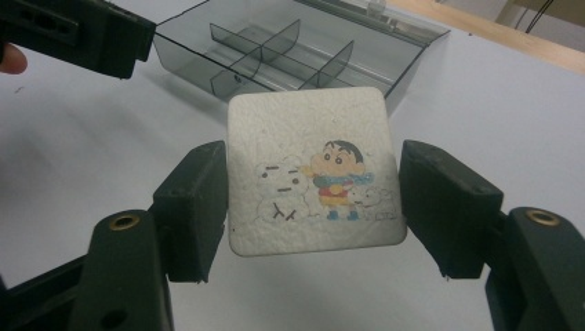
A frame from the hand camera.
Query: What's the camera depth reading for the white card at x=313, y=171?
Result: 0.089m
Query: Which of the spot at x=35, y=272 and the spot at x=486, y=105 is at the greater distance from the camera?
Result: the spot at x=486, y=105
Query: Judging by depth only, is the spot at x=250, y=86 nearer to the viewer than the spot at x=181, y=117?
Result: yes
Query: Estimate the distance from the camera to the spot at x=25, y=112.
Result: 0.231m
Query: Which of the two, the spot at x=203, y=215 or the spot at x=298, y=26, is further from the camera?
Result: the spot at x=298, y=26
